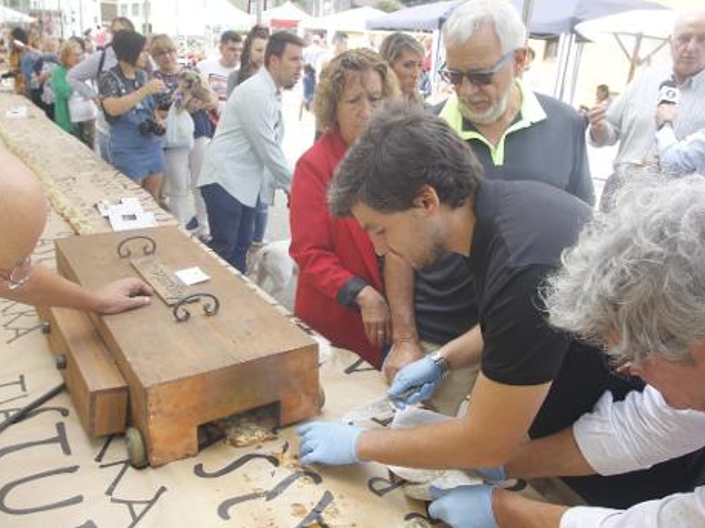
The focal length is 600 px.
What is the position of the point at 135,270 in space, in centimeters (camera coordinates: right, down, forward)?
(-60, 2, 164)

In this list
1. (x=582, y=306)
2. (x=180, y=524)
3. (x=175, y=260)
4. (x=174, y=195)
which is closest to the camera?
(x=582, y=306)

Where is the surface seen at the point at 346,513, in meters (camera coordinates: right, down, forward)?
(-0.01, 0.46, 1.13)

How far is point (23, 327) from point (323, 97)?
1.24m

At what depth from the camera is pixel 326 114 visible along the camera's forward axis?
2.13 m

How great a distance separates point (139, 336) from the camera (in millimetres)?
1292

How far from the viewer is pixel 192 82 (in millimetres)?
4600

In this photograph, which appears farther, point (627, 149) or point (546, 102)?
point (627, 149)

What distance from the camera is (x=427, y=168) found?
114 cm

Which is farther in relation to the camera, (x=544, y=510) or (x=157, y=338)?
(x=157, y=338)

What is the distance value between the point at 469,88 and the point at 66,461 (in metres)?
1.59

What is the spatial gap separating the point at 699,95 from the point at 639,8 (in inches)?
269

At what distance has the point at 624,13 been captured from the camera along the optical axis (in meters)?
9.20

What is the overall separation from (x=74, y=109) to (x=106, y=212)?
12.9 feet

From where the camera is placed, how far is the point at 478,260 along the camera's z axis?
3.82 ft

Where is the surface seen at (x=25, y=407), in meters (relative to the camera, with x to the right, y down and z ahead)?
(-0.76, 0.33, 1.35)

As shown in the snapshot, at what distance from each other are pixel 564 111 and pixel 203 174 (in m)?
2.00

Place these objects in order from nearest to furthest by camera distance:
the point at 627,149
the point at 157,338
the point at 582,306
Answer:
the point at 582,306, the point at 157,338, the point at 627,149

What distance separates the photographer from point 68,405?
4.58 feet

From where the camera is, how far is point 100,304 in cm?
140

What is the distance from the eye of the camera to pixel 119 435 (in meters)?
1.28

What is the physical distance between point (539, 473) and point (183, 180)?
13.3ft

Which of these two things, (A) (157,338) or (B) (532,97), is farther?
(B) (532,97)
